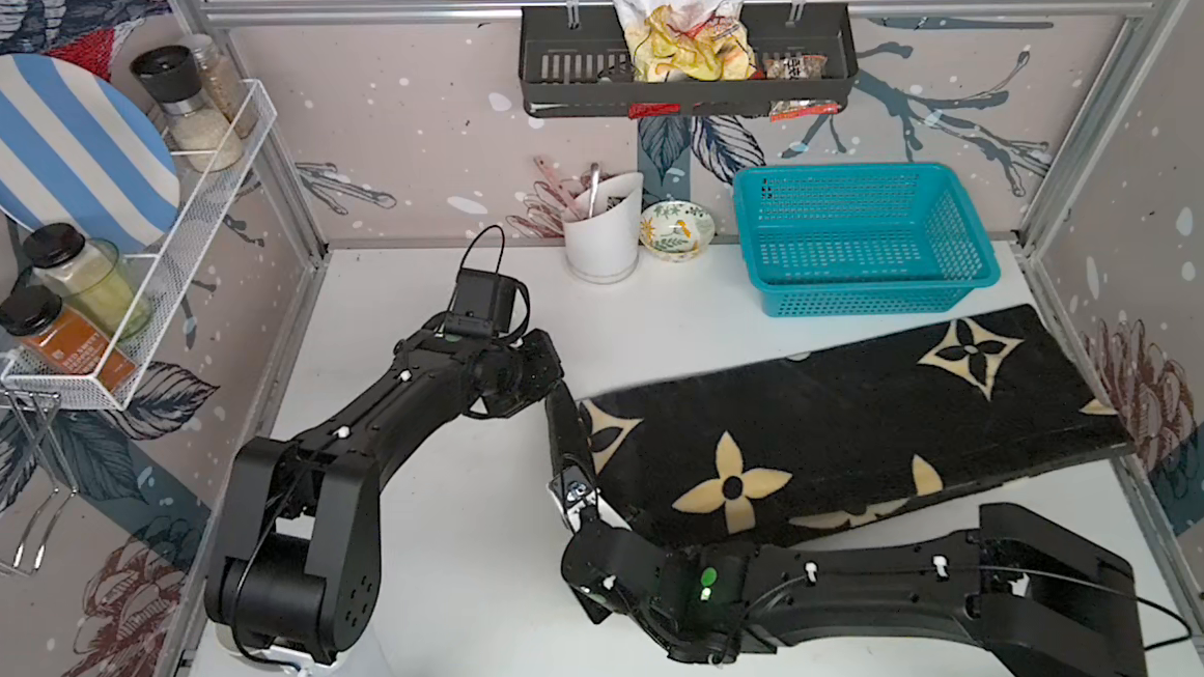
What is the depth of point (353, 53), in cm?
103.5
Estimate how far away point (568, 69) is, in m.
0.950
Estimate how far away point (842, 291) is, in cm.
117.9
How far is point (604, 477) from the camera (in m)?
0.952
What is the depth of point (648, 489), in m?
0.936
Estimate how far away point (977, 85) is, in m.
1.102
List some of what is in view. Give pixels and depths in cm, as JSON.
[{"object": "small patterned bowl", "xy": [672, 230], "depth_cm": 123.5}, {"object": "black-lid spice jar", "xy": [169, 75], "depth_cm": 79.6}, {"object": "white utensil cup", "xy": [603, 229], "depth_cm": 109.4}, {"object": "blue striped plate", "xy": [46, 141], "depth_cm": 71.5}, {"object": "orange spice jar", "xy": [53, 334], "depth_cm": 61.3}, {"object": "green spice jar", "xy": [89, 276], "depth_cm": 65.7}]
